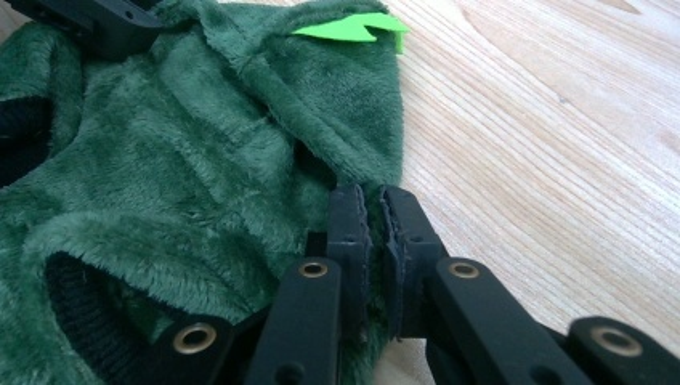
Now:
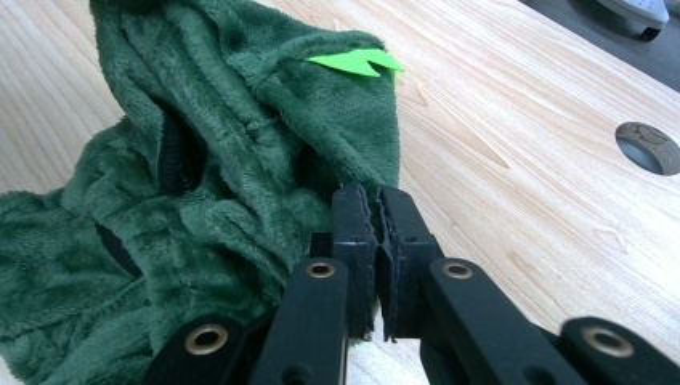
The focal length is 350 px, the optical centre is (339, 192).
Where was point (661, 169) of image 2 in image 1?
out of view
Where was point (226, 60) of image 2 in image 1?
moved
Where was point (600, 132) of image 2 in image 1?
out of view
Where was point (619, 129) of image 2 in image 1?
out of view
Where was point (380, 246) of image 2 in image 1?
on the gripper
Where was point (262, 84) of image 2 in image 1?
moved
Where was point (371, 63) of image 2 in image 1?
moved
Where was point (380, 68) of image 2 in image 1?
moved
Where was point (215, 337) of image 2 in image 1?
on the gripper
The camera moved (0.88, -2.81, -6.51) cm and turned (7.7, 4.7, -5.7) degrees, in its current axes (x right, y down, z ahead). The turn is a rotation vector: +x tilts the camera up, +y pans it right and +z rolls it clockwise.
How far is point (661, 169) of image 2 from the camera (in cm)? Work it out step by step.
Match in image 1: out of view, so can't triangulate
Depth by eye ≈ 24.7 cm
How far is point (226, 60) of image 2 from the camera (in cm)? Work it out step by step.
Match in image 1: it moved, so can't triangulate
Depth by eye ≈ 12.3 cm
